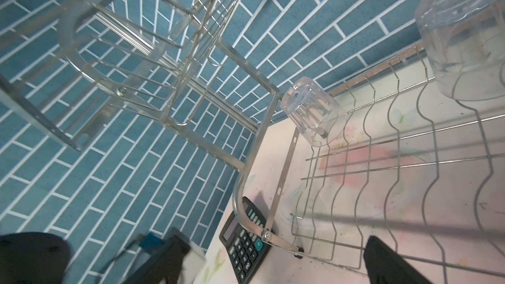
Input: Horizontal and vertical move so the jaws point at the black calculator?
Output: 0.043m to the left, then 0.280m down
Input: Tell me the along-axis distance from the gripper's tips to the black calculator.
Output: 0.191m
